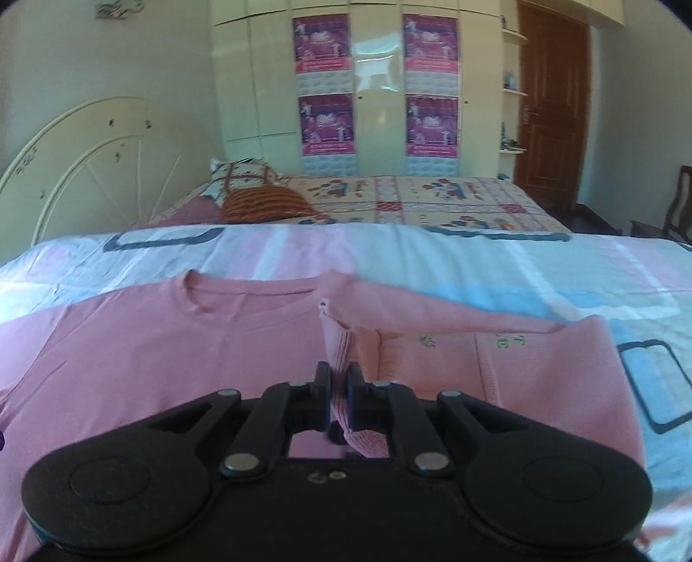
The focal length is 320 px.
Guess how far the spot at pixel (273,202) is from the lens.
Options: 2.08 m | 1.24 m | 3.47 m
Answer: 1.24 m
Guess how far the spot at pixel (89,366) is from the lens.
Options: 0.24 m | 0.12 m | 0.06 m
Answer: 0.24 m
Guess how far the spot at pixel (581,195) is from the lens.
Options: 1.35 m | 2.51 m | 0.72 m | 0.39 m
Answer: 2.51 m
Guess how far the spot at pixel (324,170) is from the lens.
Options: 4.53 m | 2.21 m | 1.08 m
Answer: 2.21 m
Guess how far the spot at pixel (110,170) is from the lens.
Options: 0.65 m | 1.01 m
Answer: 1.01 m
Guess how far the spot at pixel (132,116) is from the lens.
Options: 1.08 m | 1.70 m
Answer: 1.08 m
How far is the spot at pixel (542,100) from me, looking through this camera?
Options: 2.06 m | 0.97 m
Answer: 2.06 m
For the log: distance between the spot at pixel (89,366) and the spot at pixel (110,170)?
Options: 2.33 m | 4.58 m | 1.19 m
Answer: 1.19 m
